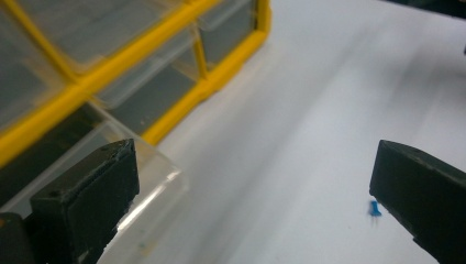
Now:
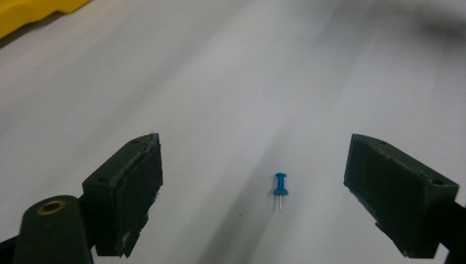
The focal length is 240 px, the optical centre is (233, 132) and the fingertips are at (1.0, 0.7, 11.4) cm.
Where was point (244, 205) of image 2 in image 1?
[351, 221]
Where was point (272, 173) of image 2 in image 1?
[367, 200]
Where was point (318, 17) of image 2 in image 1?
[388, 83]
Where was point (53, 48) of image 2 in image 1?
[215, 115]
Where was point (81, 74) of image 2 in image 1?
[235, 132]
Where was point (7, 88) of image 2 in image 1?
[195, 142]
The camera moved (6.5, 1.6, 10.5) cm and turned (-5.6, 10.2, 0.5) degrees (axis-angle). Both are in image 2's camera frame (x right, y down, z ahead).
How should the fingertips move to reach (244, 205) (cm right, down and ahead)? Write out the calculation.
In image 1: (351, 221)
Lens distortion: small
Corrected for the turn = (351, 221) rotated by (5.6, -10.2, -0.5) degrees = (300, 190)
Parallax in x = 300 − 244 = 56 px
Pixels from centre = 300 − 233 = 67 px
Depth = (focal length × move right − pixels from centre × move ahead) / parallax = (240 × 6.5 − 67 × 10.5) / 56 = (1560 − 703.5) / 56 = 856.5 / 56 = 15.3 cm
Right of the camera = (x − centre x) × depth / focal length = (244 − 233) × 15.3 / 240 = 0.7 cm
Down from the camera = (y − centre y) × depth / focal length = (205 − 132) × 15.3 / 240 = 4.7 cm
Offset = (right, down, depth) − fingertips = (0.7, 4.7, 15.3) − (1.0, 0.7, 11.4) = (-0.3, 4.0, 3.9) cm
Between the fingers? no
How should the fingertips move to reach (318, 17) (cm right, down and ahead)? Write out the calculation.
In image 1: (388, 83)
Lens distortion: small
Corrected for the turn = (388, 83) rotated by (5.6, -10.2, -0.5) degrees = (335, 63)
Parallax in y = 63 − 17 = 46 px
Pixels from centre = 63 − 132 = -69 px
Depth = (focal length × move down − pixels from centre × move ahead) / parallax = (240 × 1.6 − (-69) × 10.5) / 46 = (384 − (-724.5)) / 46 = 1108.5 / 46 = 24.1 cm
Right of the camera ≈ 8.6 cm
Down from the camera ≈ -11.7 cm
Offset = (right, down, depth) − fingertips = (8.6, -11.7, 24.1) − (1.0, 0.7, 11.4) = (7.6, -12.4, 12.7) cm
Between the fingers? no
